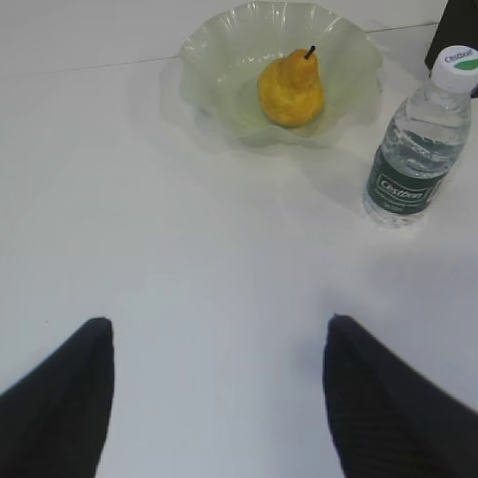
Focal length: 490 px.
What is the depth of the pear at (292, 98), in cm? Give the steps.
Physical size ≈ 7.1 cm
Edges: (283, 57), (298, 126)
Size in the image = √((298 − 283)² + (126 − 57)²) = 71 px
Depth = focal length × physical size / size in the image = 490 × 7.1 / 71 = 49.0 cm
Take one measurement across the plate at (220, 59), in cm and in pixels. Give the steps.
Physical size ≈ 20.7 cm
Edges: (182, 72), (379, 75)
Size in the image = √((379 − 182)² + (75 − 72)²) = 197 px
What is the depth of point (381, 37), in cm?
62.0
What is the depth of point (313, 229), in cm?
47.0
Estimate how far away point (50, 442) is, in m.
0.079
